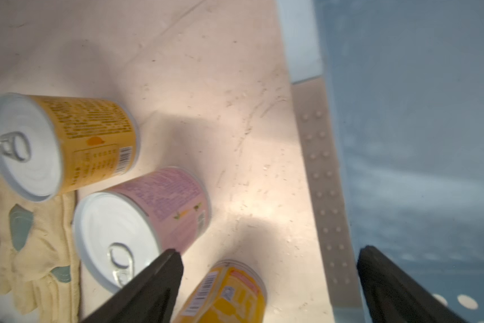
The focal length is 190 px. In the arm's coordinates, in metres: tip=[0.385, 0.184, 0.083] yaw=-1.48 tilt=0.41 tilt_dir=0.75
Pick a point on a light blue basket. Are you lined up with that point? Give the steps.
Light blue basket: at (426, 55)
Spot straight below the gripper: (290, 202)
Offset right in the image ≈ 0.086 m
Offset up in the image ≈ 0.102 m
Image right, in the arm's axes = (cos(yaw), sin(yaw)) = (cos(-1.48), sin(-1.48)) = (0.091, -0.996)
Image up, in the arm's axes = (-sin(yaw), cos(yaw)) = (0.996, 0.091)
Move = offset right × image right + offset up × image up = 0.086 × (0.091, -0.996) + 0.102 × (0.996, 0.091) = (0.109, -0.076) m
Goal = tip + move = (0.385, 0.184) + (0.109, -0.076) = (0.494, 0.108) m
Length of the move = √(0.109² + (-0.076)²) = 0.133 m
Lined up (within 0.02 m)? 0.133 ≥ 0.02, so no
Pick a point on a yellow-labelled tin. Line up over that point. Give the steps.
Yellow-labelled tin: at (70, 142)
Spot straight below the gripper: (290, 202)
Offset right in the image ≈ -0.152 m
Offset up in the image ≈ 0.048 m
Image right, in the arm's axes = (cos(yaw), sin(yaw)) = (cos(-1.48), sin(-1.48)) = (0.091, -0.996)
Image up, in the arm's axes = (-sin(yaw), cos(yaw)) = (0.996, 0.091)
Move = offset right × image right + offset up × image up = -0.152 × (0.091, -0.996) + 0.048 × (0.996, 0.091) = (0.034, 0.156) m
Goal = tip + move = (0.385, 0.184) + (0.034, 0.156) = (0.419, 0.340) m
Length of the move = √(0.034² + 0.156²) = 0.160 m
Lined up already (within 0.02 m)? 0.160 ≥ 0.02, so no
